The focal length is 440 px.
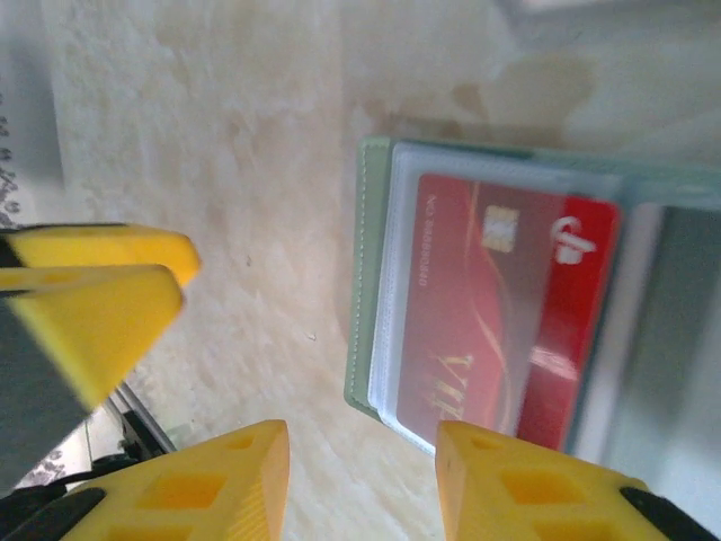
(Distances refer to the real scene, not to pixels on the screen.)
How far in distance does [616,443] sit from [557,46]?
96mm

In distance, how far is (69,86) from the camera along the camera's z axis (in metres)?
0.41

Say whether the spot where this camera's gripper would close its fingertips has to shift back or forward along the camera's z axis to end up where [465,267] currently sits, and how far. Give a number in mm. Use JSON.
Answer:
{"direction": "forward", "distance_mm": 29}

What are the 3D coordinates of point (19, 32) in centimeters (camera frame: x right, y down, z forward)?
(-36.5, -26.0, 47.0)

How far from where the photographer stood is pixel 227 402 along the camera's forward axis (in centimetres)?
28.0

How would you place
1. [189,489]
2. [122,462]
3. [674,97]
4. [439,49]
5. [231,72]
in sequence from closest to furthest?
[189,489]
[674,97]
[439,49]
[231,72]
[122,462]

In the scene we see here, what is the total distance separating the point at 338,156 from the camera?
16.9cm

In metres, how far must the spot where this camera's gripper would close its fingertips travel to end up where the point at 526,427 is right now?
0.05

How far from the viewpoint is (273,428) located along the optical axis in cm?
8.4

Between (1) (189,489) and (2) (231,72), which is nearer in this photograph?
(1) (189,489)

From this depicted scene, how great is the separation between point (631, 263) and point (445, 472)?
5.9 centimetres

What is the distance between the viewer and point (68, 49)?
0.39m

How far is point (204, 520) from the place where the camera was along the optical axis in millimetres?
57

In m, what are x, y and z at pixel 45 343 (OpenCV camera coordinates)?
(-0.077, 0.017, 0.107)

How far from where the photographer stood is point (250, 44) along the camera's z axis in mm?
197

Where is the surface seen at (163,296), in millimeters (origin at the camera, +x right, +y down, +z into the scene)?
(-58, 6, 131)

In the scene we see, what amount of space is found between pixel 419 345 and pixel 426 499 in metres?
0.07

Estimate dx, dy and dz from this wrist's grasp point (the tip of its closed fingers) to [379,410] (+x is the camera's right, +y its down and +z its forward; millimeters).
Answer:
(6, 15, 71)

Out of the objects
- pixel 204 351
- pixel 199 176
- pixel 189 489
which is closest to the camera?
pixel 189 489

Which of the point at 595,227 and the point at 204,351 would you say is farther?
the point at 204,351

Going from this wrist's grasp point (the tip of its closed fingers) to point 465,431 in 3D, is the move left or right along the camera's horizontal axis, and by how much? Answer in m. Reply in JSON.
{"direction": "right", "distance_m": 0.019}

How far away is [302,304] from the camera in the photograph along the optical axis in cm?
20.3

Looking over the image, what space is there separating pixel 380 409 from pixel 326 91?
0.397 feet

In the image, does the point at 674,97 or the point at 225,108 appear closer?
the point at 674,97

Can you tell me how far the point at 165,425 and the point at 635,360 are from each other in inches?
14.89

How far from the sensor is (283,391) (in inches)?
8.98

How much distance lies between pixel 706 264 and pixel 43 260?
0.643ft
